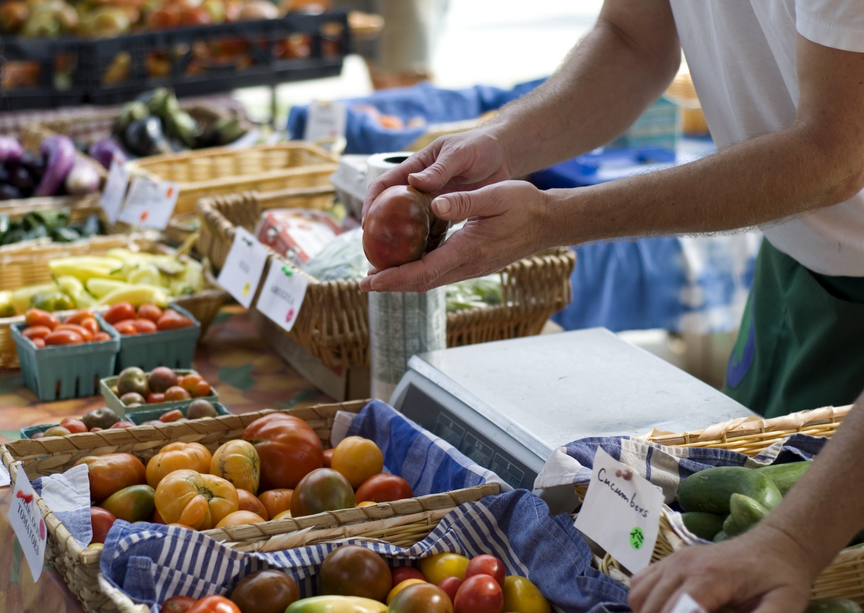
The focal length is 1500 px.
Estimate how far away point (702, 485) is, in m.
1.230
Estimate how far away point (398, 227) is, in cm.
135.4
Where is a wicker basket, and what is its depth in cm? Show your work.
Pixel: (348, 304)
Edges: (200, 249), (561, 308)
Size in pixels = sqrt((561 - 200)^2 + (308 - 249)^2) = 366 px
Physical size ≈ 43.4 cm
Distance from the camera = focal length * physical size / size in pixels = 1500 * 43.4 / 366 = 177.9 cm
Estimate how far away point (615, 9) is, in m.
1.639
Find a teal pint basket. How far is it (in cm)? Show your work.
Pixel: (65, 365)
Edges: (21, 367), (115, 362)
Size in pixels = sqrt((115 - 21)^2 + (367 - 362)^2) = 94 px
Physical size ≈ 11.1 cm
Distance from the camera = focal length * physical size / size in pixels = 1500 * 11.1 / 94 = 177.1 cm
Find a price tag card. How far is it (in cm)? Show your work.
Pixel: (621, 512)
Edges: (600, 448), (640, 570)
Size in pixels = sqrt((640 - 600)^2 + (570 - 448)^2) = 128 px
Physical size ≈ 10.1 cm
Distance from the camera = focal length * physical size / size in pixels = 1500 * 10.1 / 128 = 118.4 cm
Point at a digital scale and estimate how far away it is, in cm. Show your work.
Pixel: (551, 398)
Edges: (390, 403), (753, 413)
Size in pixels = sqrt((753 - 390)^2 + (413 - 403)^2) = 363 px
Physical size ≈ 35.9 cm
Distance from the camera = focal length * physical size / size in pixels = 1500 * 35.9 / 363 = 148.3 cm
